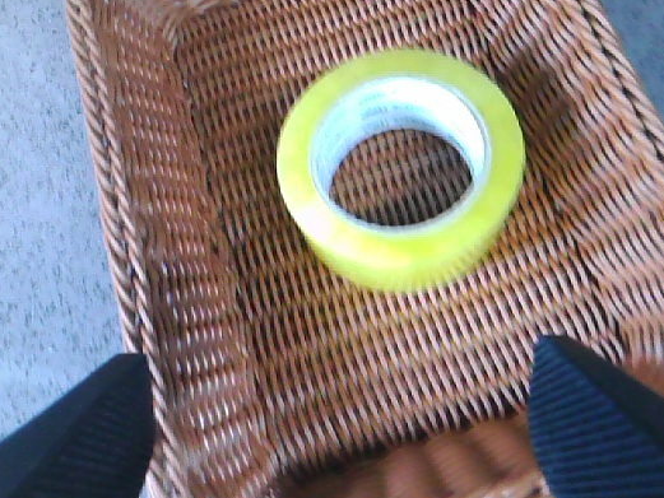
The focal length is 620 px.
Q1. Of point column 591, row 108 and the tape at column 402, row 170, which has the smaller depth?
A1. point column 591, row 108

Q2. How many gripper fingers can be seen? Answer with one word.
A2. Two

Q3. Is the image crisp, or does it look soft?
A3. It looks somewhat soft and grainy, with bright light washing out parts of it.

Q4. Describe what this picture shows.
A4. A roll of yellow tape lies in a brown woven basket on a grey surface, with two dark gripper fingers at the bottom corners.

